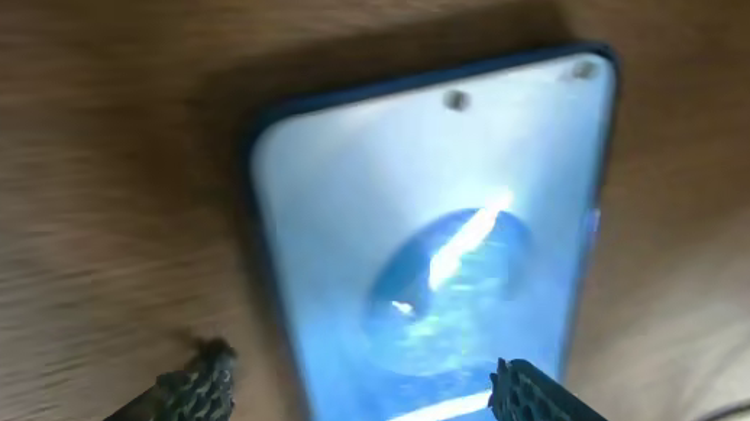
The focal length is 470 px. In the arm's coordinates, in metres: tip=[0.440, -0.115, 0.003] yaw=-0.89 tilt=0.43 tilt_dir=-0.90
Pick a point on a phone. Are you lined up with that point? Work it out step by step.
Phone: pixel (424, 172)
Going straight down, the gripper lands at: (352, 359)
Offset right in the image: about 0.014 m
Offset up in the image: about 0.041 m
Image right, in the arm's axes = (cos(yaw), sin(yaw)) = (cos(-0.89), sin(-0.89)) = (0.629, -0.777)
Image up, in the arm's axes = (-sin(yaw), cos(yaw)) = (0.777, 0.629)
Move = offset right * image right + offset up * image up = 0.014 * (0.629, -0.777) + 0.041 * (0.777, 0.629) = (0.041, 0.015) m
Target = tip + move = (0.440, -0.115) + (0.041, 0.015) = (0.481, -0.100) m
Length of the move = sqrt(0.041^2 + 0.015^2) = 0.044 m
Lined up (within 0.02 m)? 0.044 >= 0.02, so no
